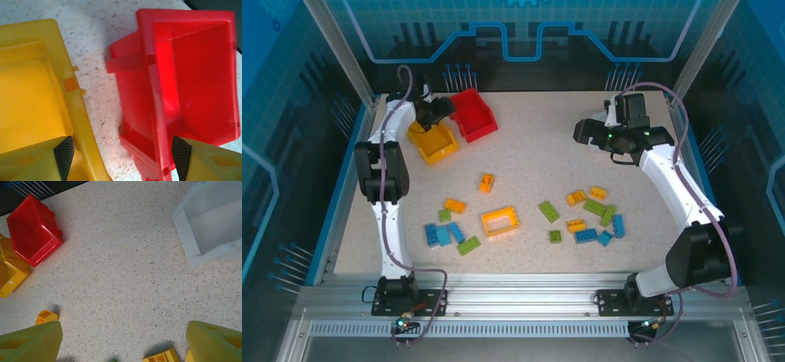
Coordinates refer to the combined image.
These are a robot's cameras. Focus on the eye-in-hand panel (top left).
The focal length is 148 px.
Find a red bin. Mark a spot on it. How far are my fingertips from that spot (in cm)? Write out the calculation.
Where the fingertips would meet: pixel (123, 144), depth ≈ 9.3 cm
Red bin: pixel (132, 94), depth ≈ 14.4 cm
Ahead = object depth - fingertip depth = 14.4 - 9.3 = 5.1 cm
Right of the fingertips ≈ 1.0 cm
Down from the fingertips ≈ -3.0 cm
Total distance = √(ahead² + right² + down²) = √(5.1² + 1.0² + (-3.0)²) = 6.0 cm
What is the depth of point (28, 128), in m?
0.14
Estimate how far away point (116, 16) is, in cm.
17.3
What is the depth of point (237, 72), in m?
0.31
